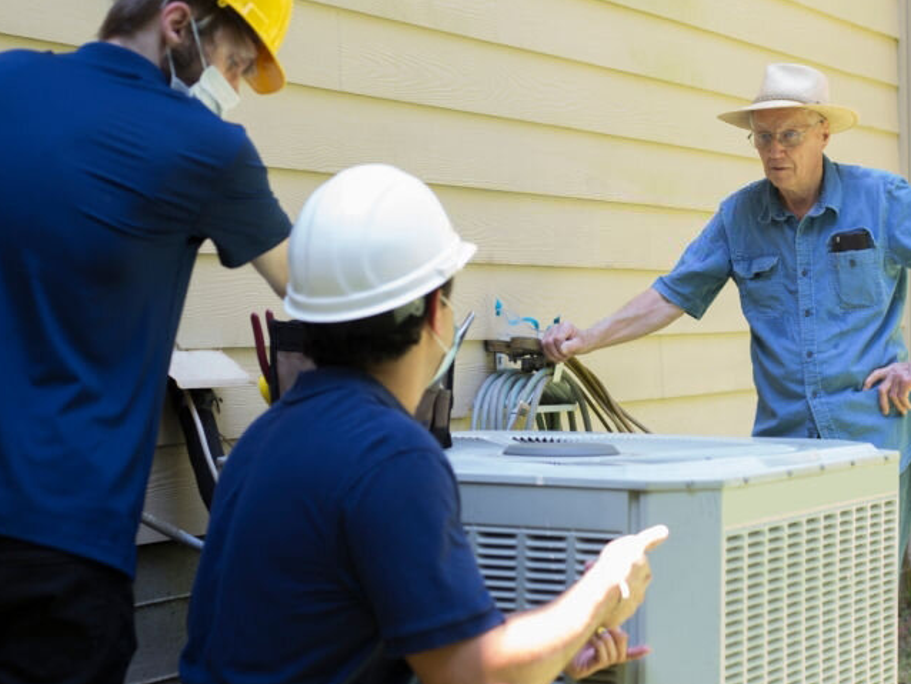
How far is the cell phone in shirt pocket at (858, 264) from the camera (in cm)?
381.6
